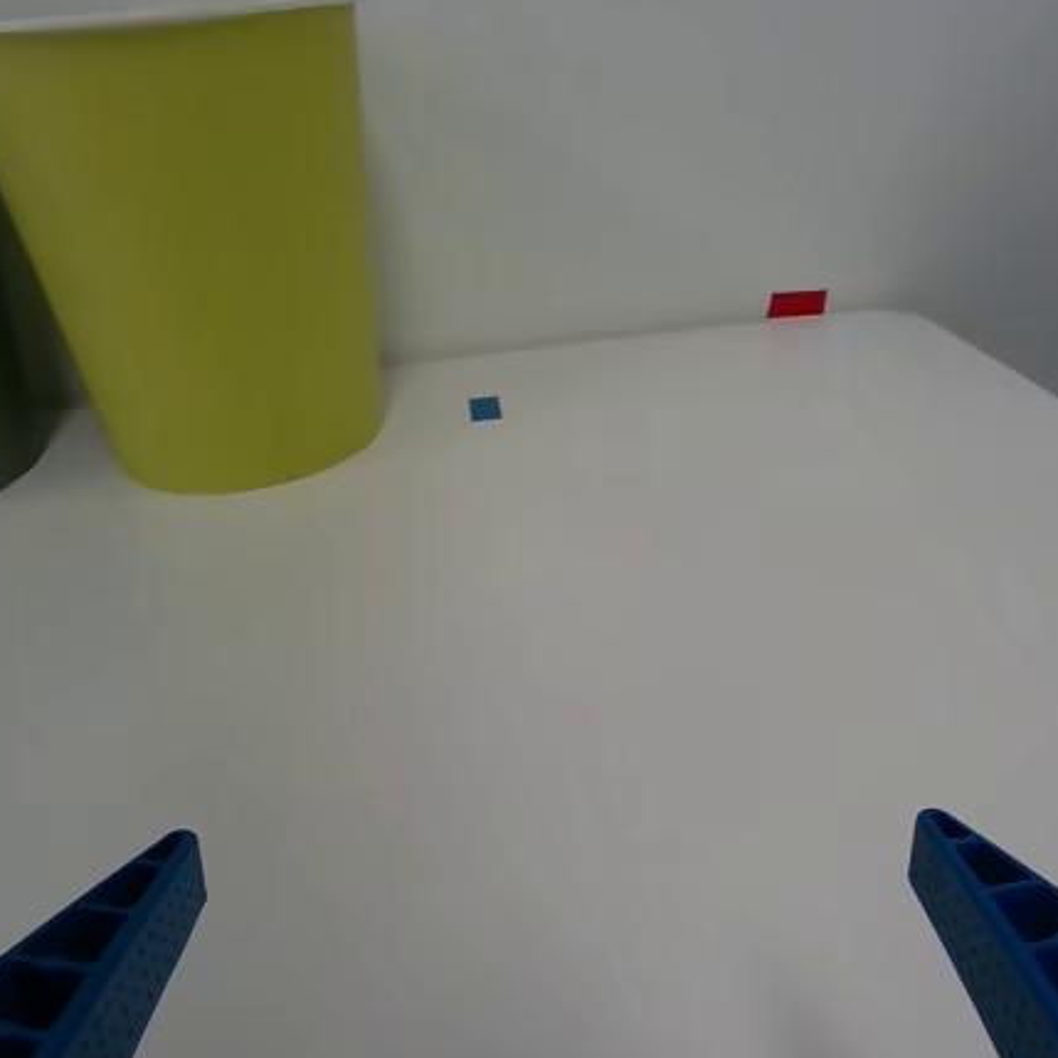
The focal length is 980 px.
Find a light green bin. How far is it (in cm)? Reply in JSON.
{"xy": [215, 247], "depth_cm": 47.2}
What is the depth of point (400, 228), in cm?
65.0
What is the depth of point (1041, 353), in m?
0.738
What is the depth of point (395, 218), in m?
0.645
